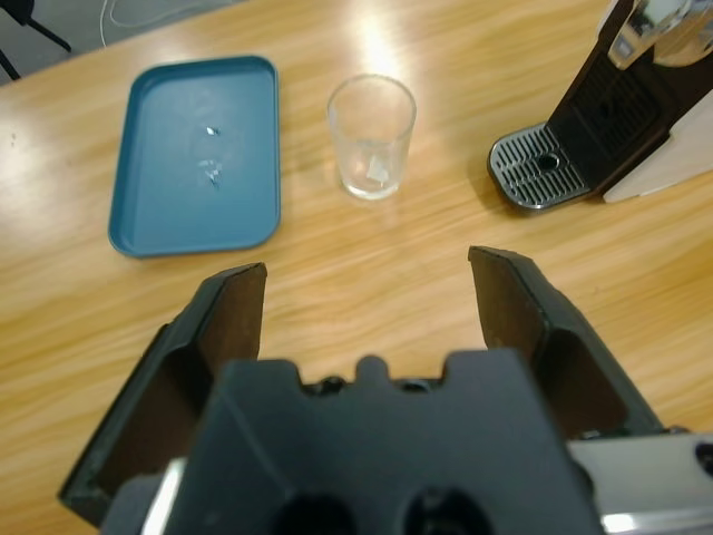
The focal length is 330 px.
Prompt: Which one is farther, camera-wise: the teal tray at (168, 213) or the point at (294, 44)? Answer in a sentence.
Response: Between the teal tray at (168, 213) and the point at (294, 44), the object deeper in the scene is the point at (294, 44).

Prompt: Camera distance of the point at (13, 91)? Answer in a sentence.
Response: The distance from the camera to the point at (13, 91) is 389 mm.

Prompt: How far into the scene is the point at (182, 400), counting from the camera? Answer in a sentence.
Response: The distance from the camera to the point at (182, 400) is 77 mm.

